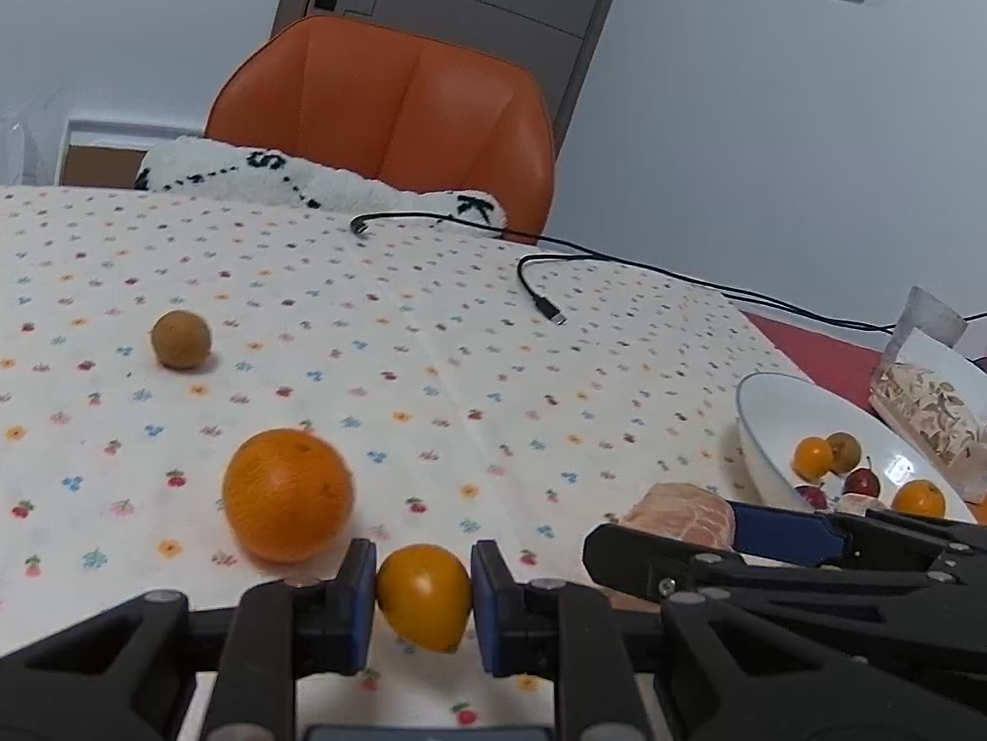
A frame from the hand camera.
Input: What's the minimum gripper opening that fits around the large orange? Answer in a sentence.
Output: The large orange has a width of 4.1 centimetres.
Input: If I drew a straight line from the plate seen at [768, 415] to the brown longan seen at [181, 340], how long would it be? Answer in a sentence.
Output: Going straight from the plate to the brown longan covers 32.6 centimetres.
Input: What distance is the plate from the camera at? Answer in a sentence.
Output: The camera sees the plate at a depth of 34.6 centimetres.
Input: Guess how far the small orange kumquat is from the lens. Answer in a sentence.
Output: The estimated depth of the small orange kumquat from the camera is 13.1 centimetres.
Input: The large orange seen at [288, 494] from the tissue pack seen at [935, 415], distance? Answer in a sentence.
Output: Taking depth into account, the large orange and the tissue pack are 55.6 centimetres apart.
